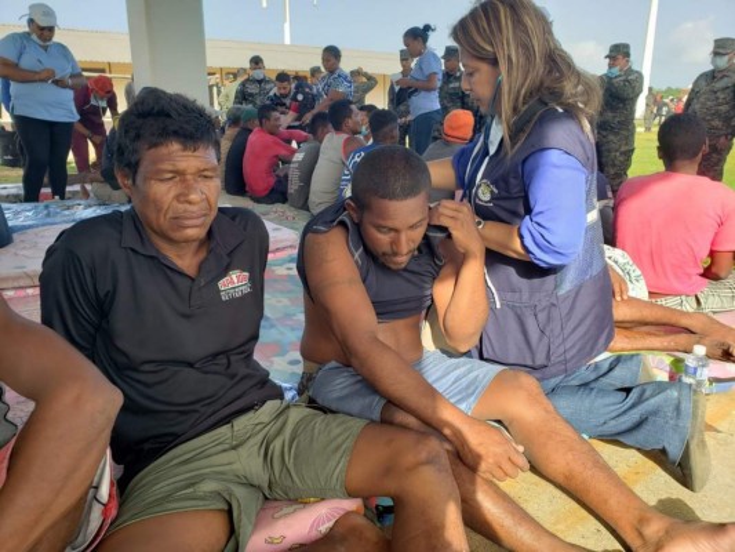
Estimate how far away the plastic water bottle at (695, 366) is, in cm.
283.0
